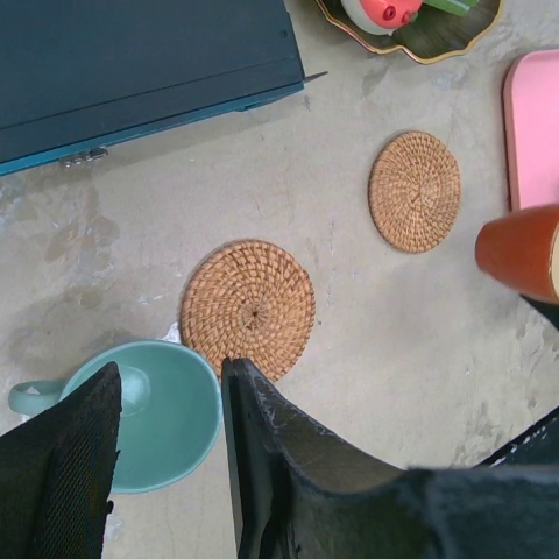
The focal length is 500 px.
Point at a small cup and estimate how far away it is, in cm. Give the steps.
Position in the image: (538, 243)
Edges: (537, 206), (537, 299)
Span in the image = 299 - 206 = 93 px
True span: about 5.8 cm
Depth = focal length * true span / span in the image = 500 * 5.8 / 93 = 31.2 cm
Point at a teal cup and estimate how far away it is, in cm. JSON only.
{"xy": [171, 398], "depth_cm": 30.8}
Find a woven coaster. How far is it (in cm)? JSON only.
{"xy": [247, 308], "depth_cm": 35.5}
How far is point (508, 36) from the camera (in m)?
0.44
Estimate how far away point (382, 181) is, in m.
0.39
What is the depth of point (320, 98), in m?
0.37
